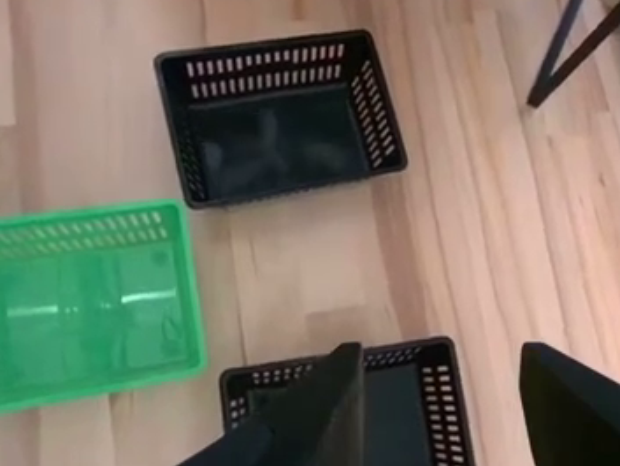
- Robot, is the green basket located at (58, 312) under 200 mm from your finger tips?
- No.
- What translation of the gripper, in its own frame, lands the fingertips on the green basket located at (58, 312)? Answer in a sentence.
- The gripper should go 239 mm to the left, 108 mm down and 252 mm forward.
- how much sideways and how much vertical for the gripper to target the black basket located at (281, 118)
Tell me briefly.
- 101 mm to the left and 7 mm up.
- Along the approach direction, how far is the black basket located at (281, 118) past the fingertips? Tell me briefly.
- Roughly 367 mm.
